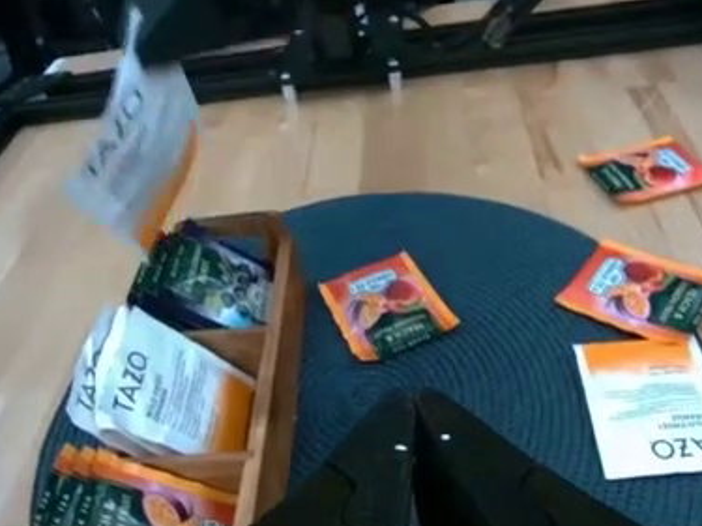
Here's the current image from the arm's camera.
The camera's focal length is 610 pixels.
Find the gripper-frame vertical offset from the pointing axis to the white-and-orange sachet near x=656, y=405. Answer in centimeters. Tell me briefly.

Go 9.5 cm down.

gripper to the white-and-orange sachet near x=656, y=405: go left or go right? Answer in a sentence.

Horizontally, the white-and-orange sachet near x=656, y=405 is offset from the gripper to the right.

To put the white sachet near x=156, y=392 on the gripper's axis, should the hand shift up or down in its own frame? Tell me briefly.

Go down.

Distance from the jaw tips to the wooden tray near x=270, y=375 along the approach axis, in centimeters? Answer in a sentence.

Looking down the gripper's axis, the fingertips are behind the wooden tray near x=270, y=375 by 18.0 cm.

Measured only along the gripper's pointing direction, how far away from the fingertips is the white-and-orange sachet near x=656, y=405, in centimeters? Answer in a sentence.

Counting only the direction the gripper points, the white-and-orange sachet near x=656, y=405 is ahead of the jaw tips by 17.8 cm.

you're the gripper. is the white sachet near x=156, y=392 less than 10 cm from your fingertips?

Nope.

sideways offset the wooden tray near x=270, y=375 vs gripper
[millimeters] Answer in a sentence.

Relative to the jaws, the side-to-side position of the wooden tray near x=270, y=375 is 54 mm left.

